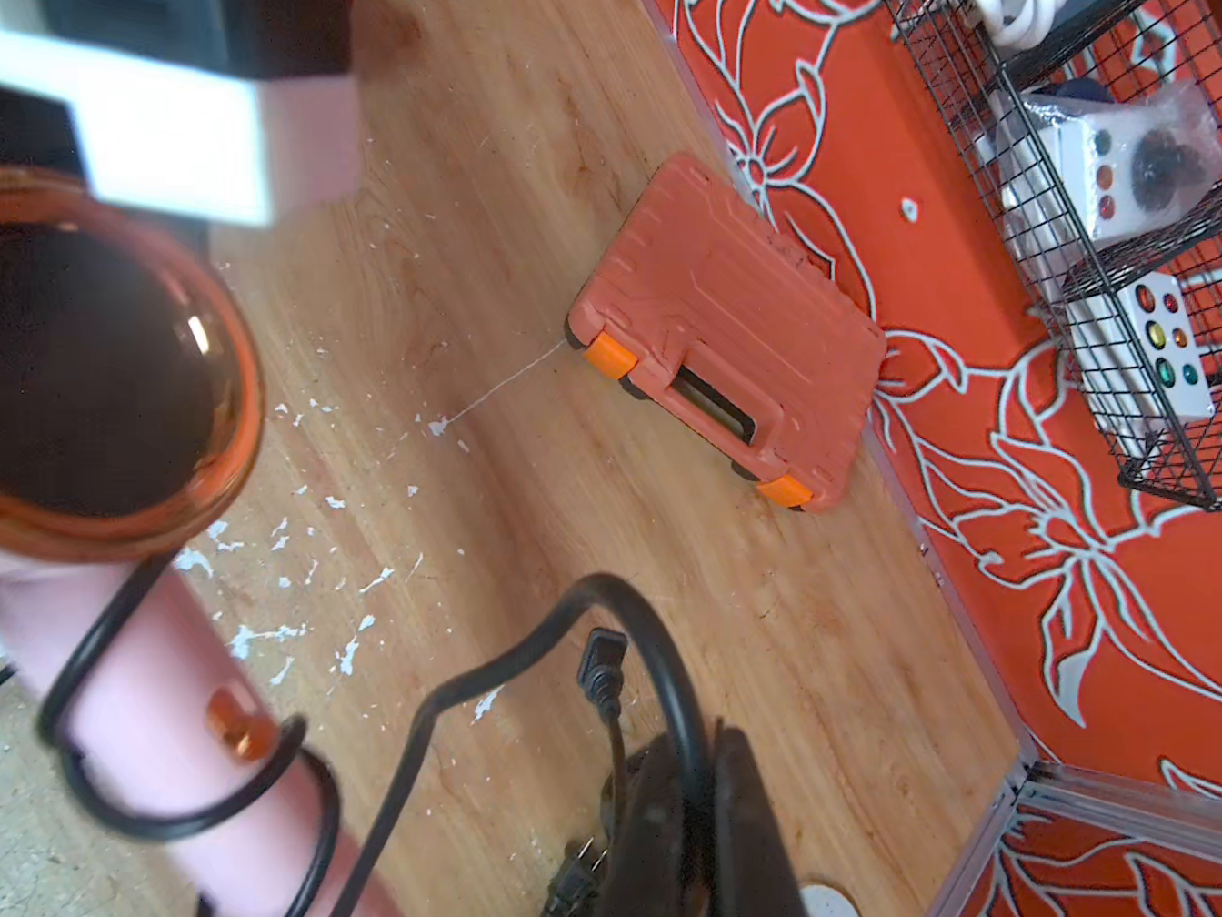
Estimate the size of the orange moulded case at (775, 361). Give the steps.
Real size ≈ 26.5 cm
Opposite edges: (615, 239), (863, 429)
Apparent size = √((863 - 615)² + (429 - 239)²) = 312 px
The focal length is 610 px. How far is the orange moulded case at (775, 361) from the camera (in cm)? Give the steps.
Depth = focal length × real size / apparent size = 610 × 26.5 / 312 = 51.8 cm
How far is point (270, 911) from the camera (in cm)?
18.7
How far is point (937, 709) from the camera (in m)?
0.60
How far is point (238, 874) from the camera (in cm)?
18.1
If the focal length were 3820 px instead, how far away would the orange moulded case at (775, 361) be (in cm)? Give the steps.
Depth = focal length × real size / apparent size = 3820 × 26.5 / 312 = 324.5 cm
